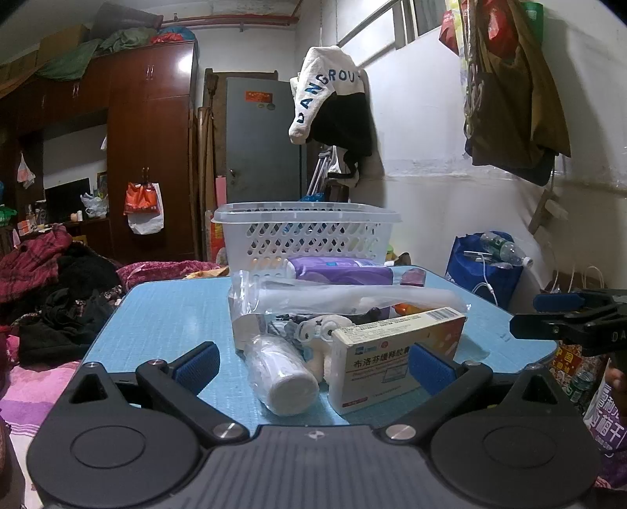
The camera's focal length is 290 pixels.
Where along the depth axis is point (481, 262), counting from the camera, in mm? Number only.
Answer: 747
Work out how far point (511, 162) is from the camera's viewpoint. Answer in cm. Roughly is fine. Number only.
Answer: 53
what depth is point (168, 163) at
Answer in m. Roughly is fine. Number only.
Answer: 2.09
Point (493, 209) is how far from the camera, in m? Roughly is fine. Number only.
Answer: 0.80
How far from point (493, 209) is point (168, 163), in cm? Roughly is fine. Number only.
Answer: 233
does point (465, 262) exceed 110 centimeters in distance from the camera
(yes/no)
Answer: no
